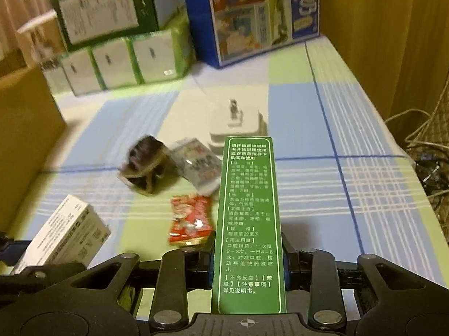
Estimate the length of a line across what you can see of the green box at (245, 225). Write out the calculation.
Real span ~ 2.7 cm
Edge pixels: (216, 225), (280, 225)
Apparent span = 280 - 216 = 64 px
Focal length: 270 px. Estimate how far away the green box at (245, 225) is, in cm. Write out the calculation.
Distance from the camera = focal length * real span / apparent span = 270 * 2.7 / 64 = 11.4 cm
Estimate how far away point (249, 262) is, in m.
0.103
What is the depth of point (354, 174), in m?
0.280
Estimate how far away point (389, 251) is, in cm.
21.3
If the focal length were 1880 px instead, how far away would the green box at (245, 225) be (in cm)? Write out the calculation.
Distance from the camera = focal length * real span / apparent span = 1880 * 2.7 / 64 = 79.3 cm
